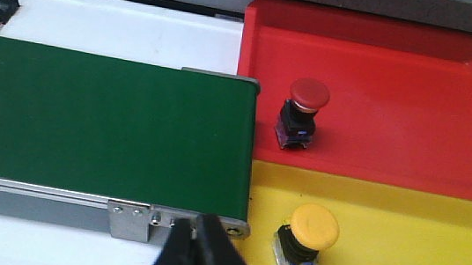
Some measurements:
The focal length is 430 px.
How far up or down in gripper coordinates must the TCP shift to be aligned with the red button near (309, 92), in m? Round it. The TCP, moving up or down in the tool frame to center on the red button near (309, 92), needs to go 0.04m down.
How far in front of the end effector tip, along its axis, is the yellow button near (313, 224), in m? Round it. The fingertips would draw level with the yellow button near (313, 224) after a forward move of 0.19m.
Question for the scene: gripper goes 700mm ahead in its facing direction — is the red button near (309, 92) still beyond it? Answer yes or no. no
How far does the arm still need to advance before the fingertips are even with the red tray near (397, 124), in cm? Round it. Along the tool axis, the red tray near (397, 124) sits beyond the tool tip by 37cm.
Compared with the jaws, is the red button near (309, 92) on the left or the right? Relative to the gripper, the red button near (309, 92) is on the right.
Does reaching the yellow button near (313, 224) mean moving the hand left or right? To line up with the yellow button near (313, 224), the gripper must shift right.
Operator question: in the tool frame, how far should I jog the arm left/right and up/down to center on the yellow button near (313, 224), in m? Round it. The sideways and vertical offset from the gripper's axis to the yellow button near (313, 224) is 0.09m to the right and 0.11m down.
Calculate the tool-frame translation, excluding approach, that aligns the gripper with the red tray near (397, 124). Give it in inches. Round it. In gripper coordinates, pointing the fingers straight at the red tray near (397, 124) calls for a shift of 9in to the right and 4in down.
